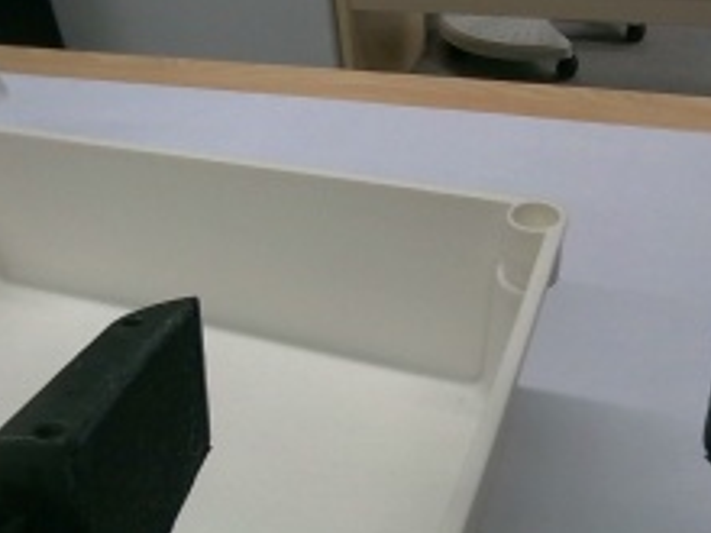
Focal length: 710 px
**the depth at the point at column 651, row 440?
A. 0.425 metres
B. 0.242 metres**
B. 0.242 metres

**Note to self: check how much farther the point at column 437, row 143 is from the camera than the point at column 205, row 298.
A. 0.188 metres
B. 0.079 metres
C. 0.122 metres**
C. 0.122 metres

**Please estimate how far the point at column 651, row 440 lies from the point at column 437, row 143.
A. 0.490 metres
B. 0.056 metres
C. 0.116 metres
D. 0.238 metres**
D. 0.238 metres

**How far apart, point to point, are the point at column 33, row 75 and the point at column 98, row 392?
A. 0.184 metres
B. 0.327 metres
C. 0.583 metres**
C. 0.583 metres

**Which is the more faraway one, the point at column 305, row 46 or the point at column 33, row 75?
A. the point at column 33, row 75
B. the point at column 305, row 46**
B. the point at column 305, row 46

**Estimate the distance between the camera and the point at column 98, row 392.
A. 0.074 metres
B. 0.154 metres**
A. 0.074 metres

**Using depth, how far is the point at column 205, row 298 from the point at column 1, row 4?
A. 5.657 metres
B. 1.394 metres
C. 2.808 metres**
B. 1.394 metres

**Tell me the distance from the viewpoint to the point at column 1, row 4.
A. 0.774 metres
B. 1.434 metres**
B. 1.434 metres

